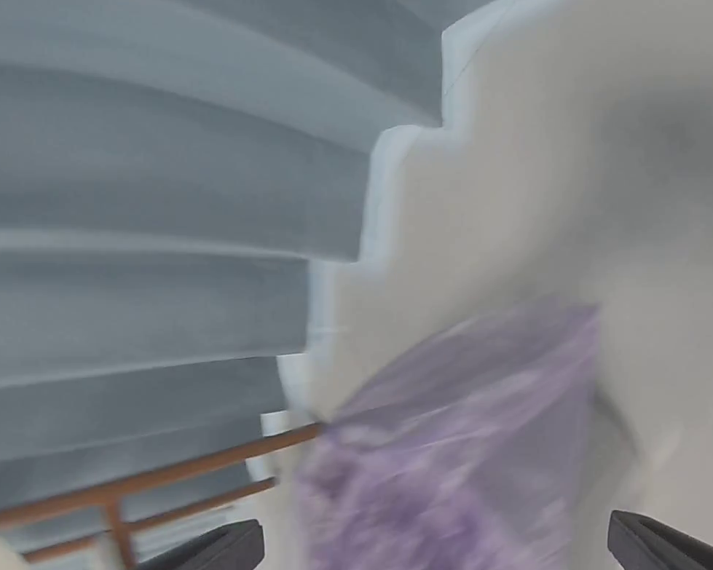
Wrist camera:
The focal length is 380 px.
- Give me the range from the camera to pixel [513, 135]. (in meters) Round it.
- 0.37 meters, roughly.
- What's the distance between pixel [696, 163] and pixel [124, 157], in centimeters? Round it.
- About 51 centimeters apart.
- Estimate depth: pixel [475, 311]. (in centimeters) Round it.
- I'd say 42 centimeters.
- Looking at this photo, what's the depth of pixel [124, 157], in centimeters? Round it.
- 34 centimeters, roughly.
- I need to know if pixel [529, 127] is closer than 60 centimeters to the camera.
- yes
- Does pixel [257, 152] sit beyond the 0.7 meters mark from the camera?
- no
